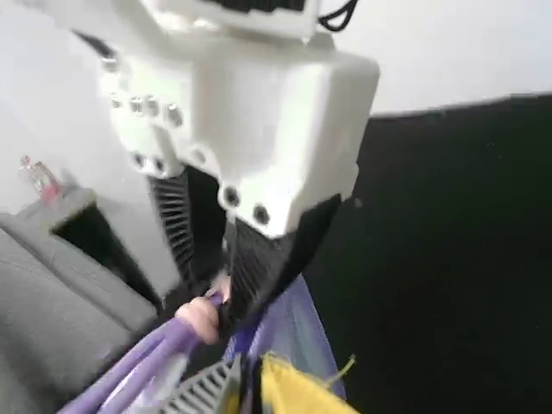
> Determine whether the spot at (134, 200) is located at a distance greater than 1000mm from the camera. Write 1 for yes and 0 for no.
0
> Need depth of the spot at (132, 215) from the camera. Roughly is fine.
Roughly 726mm
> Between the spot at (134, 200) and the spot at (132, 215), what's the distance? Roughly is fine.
Roughly 27mm
